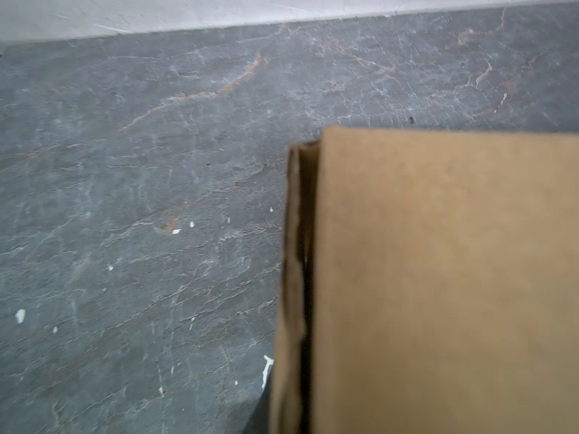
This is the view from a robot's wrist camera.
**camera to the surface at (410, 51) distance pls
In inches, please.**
11.2 inches

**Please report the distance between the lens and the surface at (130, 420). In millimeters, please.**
182 millimeters

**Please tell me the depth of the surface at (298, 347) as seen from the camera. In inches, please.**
3.3 inches

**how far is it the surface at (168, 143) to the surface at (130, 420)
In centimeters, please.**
22.0 centimeters

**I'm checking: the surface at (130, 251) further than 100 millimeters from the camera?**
yes

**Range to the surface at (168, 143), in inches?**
10.4 inches

